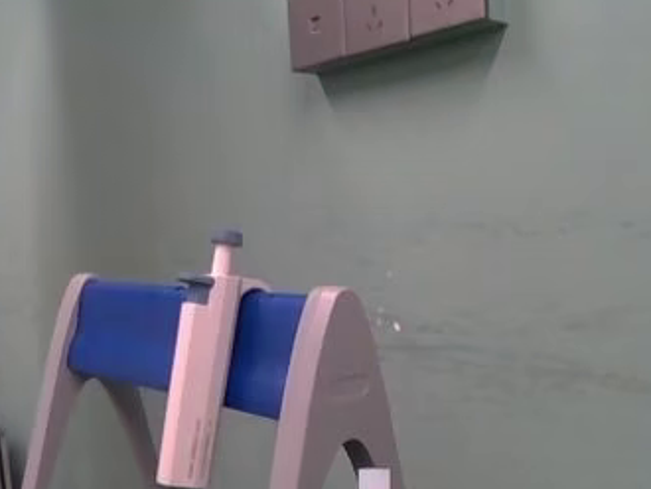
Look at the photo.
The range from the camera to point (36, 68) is 145 cm.
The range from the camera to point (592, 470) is 70 cm.
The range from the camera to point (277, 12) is 98 cm.
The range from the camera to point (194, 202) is 112 cm.
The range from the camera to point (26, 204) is 152 cm.
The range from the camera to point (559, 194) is 71 cm.
